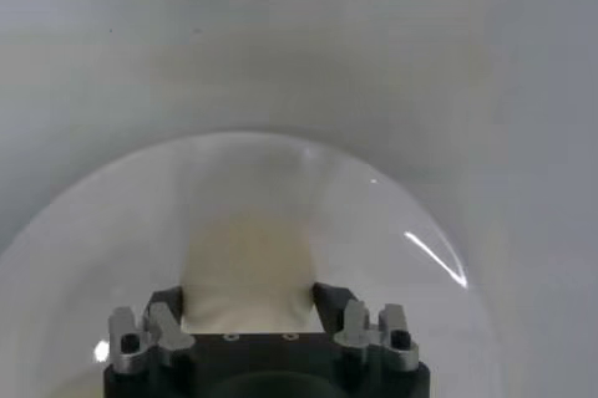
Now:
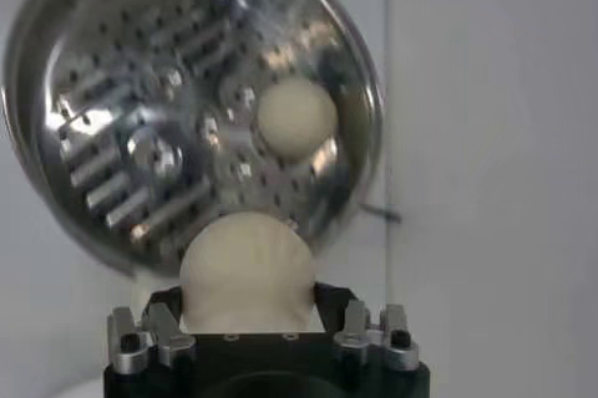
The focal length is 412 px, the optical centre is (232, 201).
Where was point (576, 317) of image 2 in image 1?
out of view
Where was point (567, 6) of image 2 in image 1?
out of view
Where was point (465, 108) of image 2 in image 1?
out of view
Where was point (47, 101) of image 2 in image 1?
out of view
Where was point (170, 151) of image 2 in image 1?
out of view
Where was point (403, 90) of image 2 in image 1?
out of view
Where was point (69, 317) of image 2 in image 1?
[66, 74]
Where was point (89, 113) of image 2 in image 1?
out of view
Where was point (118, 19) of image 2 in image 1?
out of view
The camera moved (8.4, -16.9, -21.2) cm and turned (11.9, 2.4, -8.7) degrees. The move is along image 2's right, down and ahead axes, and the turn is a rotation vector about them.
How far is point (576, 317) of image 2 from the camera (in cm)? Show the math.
Match in image 1: out of view, so can't triangulate
Estimated depth ≈ 33.6 cm
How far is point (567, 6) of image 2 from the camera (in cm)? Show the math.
Match in image 1: out of view, so can't triangulate
Estimated depth ≈ 38.6 cm
